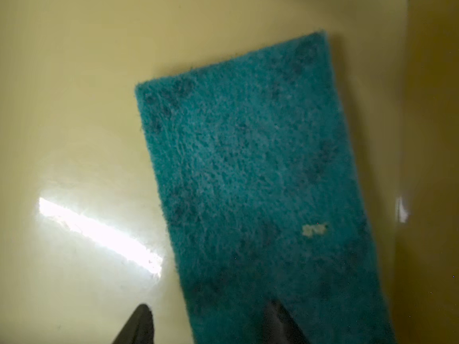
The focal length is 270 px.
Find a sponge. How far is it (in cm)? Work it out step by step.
Location: (256, 183)
Edge pixels: (173, 249), (363, 205)
Size in pixels = √((363 − 173)² + (249 − 205)²) = 195 px
Physical size ≈ 6.7 cm
Distance from the camera = focal length × physical size ÷ size in pixels = 270 × 6.7 ÷ 195 = 9.3 cm
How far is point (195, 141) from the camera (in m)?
0.093
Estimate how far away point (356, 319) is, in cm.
9.1
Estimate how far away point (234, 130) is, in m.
0.092
